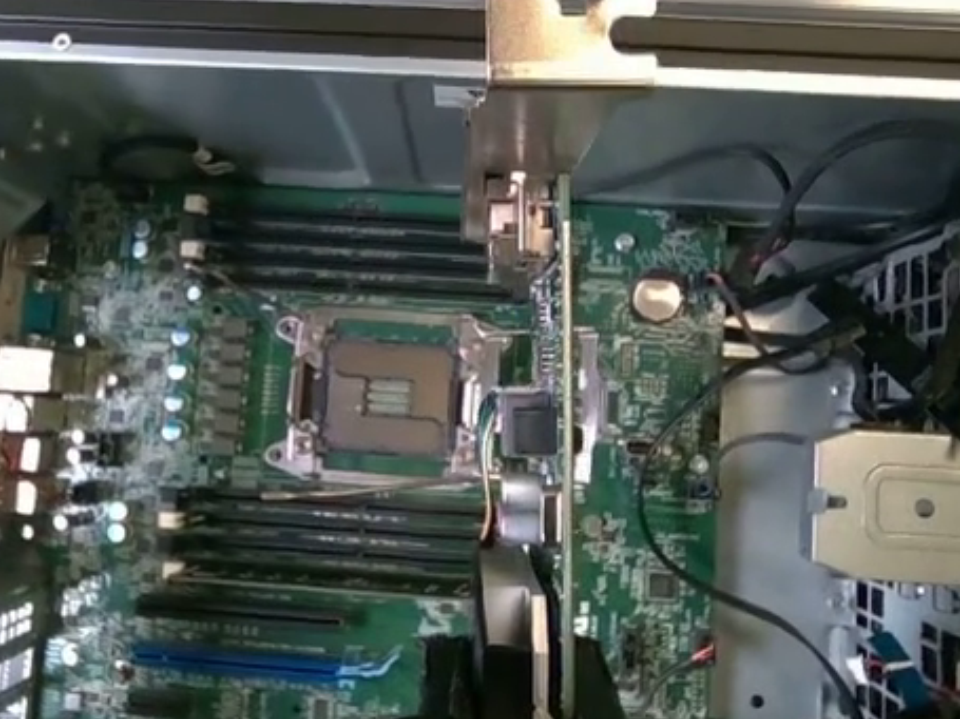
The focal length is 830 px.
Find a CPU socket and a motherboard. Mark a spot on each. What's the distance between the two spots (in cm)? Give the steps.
CPU socket: at (389, 386), depth ≈ 36.3 cm
Motherboard: at (271, 393), depth ≈ 36.6 cm
Offset across the image ≈ 5.2 cm
Depth offset = 36.6 - 36.3 = 0.3 cm
Total distance = √(offset across the image² + depth offset²) = √(5.2² + 0.3²) = 5.2 cm
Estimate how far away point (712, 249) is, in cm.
36.5
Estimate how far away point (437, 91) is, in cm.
25.8
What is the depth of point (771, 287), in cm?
36.4
